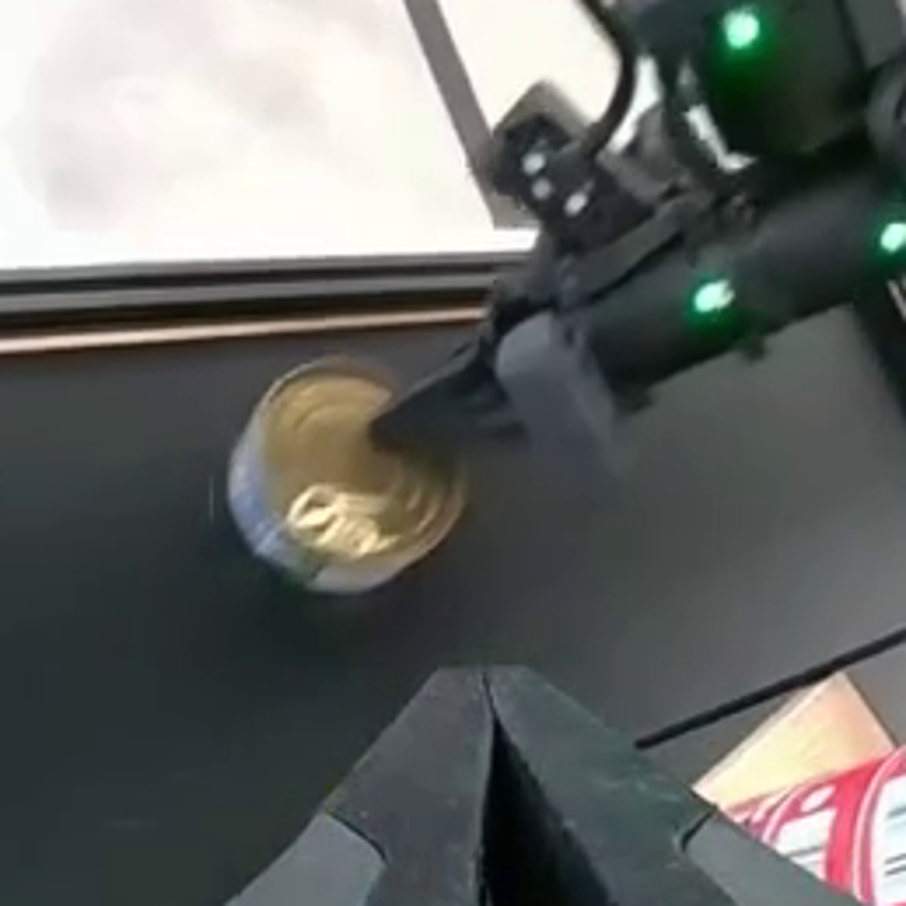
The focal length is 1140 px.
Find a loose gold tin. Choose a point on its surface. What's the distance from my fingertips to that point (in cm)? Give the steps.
Where the fingertips would meet: at (493, 725), depth ≈ 11.0 cm
Loose gold tin: at (348, 473), depth ≈ 44.2 cm
Forward = object depth − fingertip depth = 44.2 − 11.0 = 33.2 cm
Right of the fingertips ≈ -2.6 cm
Down from the fingertips ≈ -4.0 cm
Distance = √(forward² + right² + down²) = √(33.2² + (-2.6)² + (-4.0)²) = 33.5 cm
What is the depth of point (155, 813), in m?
0.389
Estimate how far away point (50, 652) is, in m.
0.397
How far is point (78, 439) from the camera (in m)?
0.434
